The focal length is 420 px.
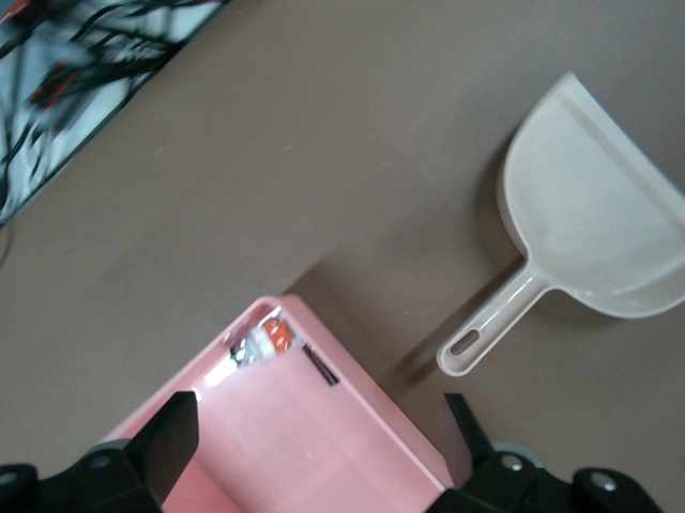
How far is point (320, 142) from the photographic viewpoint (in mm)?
444

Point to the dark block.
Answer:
(321,366)

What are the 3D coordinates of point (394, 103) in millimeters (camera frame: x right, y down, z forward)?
(51, -166, 435)

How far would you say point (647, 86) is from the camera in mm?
411

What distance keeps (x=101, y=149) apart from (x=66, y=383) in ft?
0.909

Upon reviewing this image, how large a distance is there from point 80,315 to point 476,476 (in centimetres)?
50.9

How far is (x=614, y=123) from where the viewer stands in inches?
16.27

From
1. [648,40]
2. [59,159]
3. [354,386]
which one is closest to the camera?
[354,386]

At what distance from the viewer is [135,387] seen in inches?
18.80

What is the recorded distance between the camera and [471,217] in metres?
0.434

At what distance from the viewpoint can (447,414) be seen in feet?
0.460

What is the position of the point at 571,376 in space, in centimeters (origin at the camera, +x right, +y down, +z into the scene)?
(23.7, 12.2, 43.3)

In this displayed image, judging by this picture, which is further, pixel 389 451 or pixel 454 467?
pixel 389 451

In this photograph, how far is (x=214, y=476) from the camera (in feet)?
1.553

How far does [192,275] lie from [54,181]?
0.648ft

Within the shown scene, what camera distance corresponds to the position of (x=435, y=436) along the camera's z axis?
0.449 metres

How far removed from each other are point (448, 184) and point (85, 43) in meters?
0.418

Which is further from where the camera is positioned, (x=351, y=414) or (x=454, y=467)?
(x=351, y=414)
